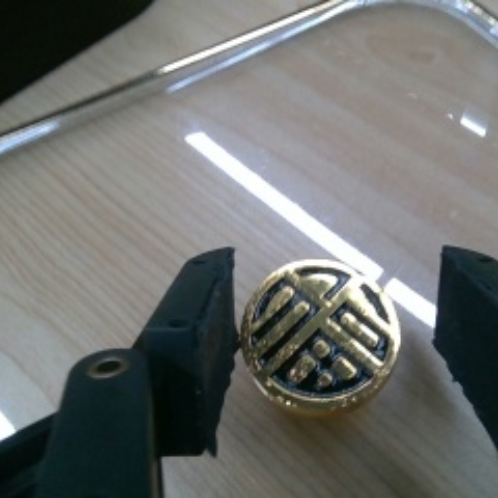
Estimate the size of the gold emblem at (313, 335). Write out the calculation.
Real size: about 3.1 cm
Opposite edges: (249, 303), (390, 374)
Apparent size = sqrt((390 - 249)^2 + (374 - 303)^2) = 158 px
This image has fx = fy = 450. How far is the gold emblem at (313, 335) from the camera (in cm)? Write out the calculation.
Depth = focal length * real size / apparent size = 450 * 3.1 / 158 = 8.8 cm
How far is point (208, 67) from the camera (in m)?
0.18
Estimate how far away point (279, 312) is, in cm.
9.6
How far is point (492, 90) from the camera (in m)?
0.16
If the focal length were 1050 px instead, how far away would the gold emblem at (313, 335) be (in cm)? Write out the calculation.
Depth = focal length * real size / apparent size = 1050 * 3.1 / 158 = 20.6 cm
